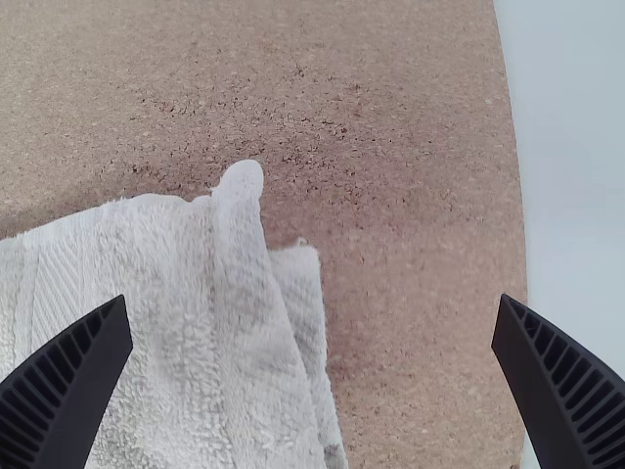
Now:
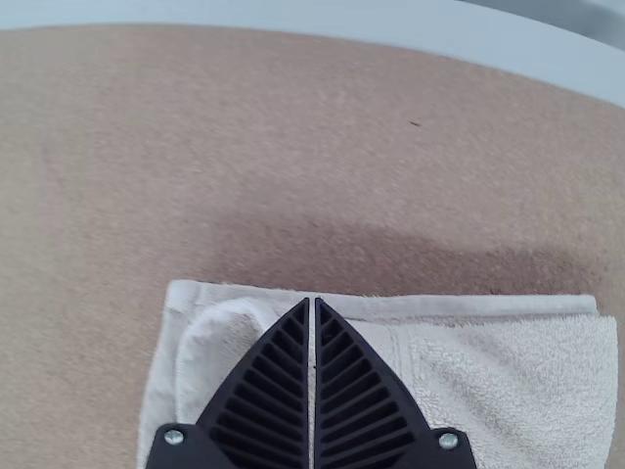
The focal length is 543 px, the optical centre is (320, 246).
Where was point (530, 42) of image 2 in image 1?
out of view
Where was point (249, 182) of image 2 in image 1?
out of view
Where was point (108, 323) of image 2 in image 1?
out of view
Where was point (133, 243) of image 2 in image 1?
out of view
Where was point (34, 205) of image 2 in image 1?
out of view
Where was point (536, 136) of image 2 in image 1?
out of view
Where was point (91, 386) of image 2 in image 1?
out of view
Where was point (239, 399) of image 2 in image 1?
on the gripper
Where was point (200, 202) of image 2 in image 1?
out of view
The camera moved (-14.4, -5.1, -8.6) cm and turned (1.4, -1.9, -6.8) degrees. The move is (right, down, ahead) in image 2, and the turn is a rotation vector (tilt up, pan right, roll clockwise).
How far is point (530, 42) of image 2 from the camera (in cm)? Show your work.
Match in image 1: out of view, so can't triangulate
Depth ≈ 30.5 cm
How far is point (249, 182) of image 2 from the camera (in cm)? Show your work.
Match in image 1: out of view, so can't triangulate
Depth ≈ 26.6 cm
